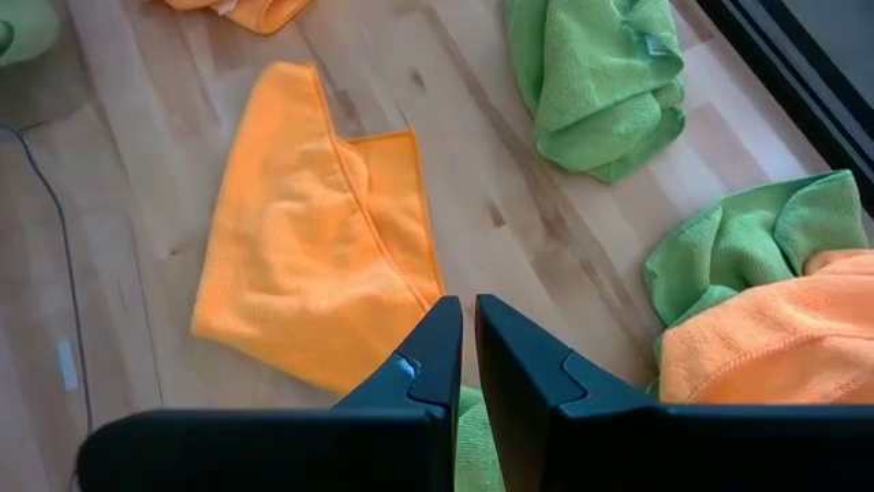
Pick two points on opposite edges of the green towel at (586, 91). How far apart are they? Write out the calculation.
Real span ≈ 13.5 cm
Edges: (520, 91), (683, 91)
Span in the image = 683 - 520 = 163 px
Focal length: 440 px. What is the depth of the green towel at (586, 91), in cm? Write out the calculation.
Depth = focal length · real span / span in the image = 440 · 13.5 / 163 = 36.4 cm
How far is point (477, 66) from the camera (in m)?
0.399
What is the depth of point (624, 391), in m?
0.063
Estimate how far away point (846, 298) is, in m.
0.279
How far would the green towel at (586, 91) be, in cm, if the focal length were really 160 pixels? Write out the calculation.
Depth = focal length · real span / span in the image = 160 · 13.5 / 163 = 13.3 cm
